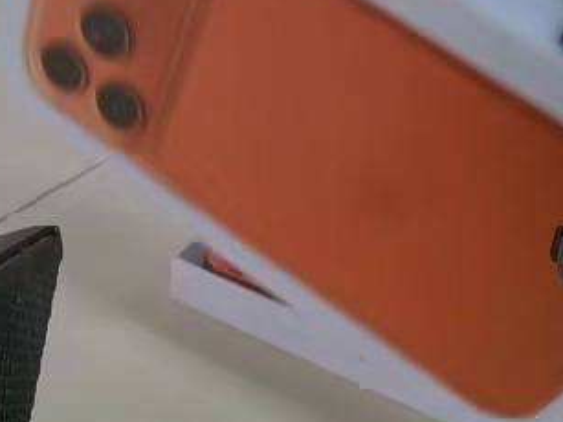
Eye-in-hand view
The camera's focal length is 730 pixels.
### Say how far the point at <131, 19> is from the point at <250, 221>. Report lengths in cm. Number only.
5.9

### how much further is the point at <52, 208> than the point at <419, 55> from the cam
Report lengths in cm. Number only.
19.2

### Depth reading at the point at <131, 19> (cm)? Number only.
17.6

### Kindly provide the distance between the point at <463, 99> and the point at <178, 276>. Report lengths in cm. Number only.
16.7

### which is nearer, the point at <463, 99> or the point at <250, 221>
point at <463, 99>

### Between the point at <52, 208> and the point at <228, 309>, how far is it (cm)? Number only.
11.1

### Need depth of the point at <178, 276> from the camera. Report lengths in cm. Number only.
28.6

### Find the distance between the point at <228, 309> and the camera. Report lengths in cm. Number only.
28.1

